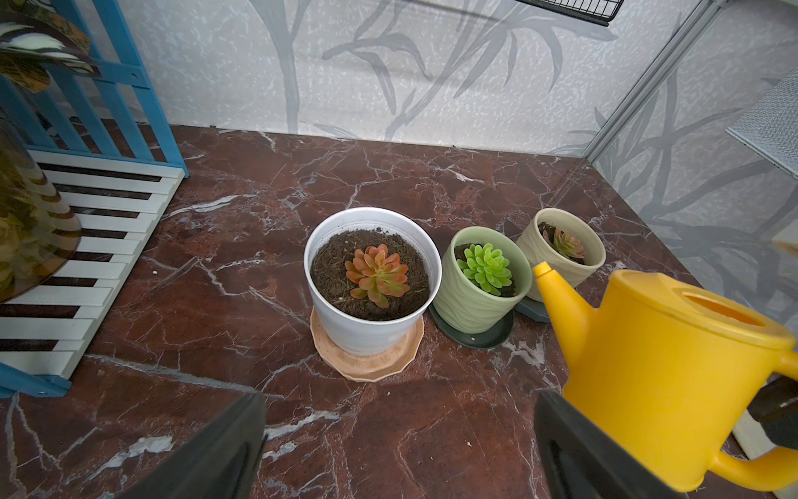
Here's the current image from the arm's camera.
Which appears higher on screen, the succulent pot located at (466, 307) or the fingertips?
the succulent pot located at (466, 307)
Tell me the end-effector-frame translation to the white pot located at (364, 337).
2.8 cm to the left, then 8.5 cm down, then 12.1 cm forward
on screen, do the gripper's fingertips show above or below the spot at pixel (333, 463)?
above
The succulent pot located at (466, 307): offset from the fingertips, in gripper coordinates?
8.2 cm to the right, then 11.7 cm down, then 19.9 cm forward
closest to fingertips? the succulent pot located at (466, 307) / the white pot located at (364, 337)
white pot
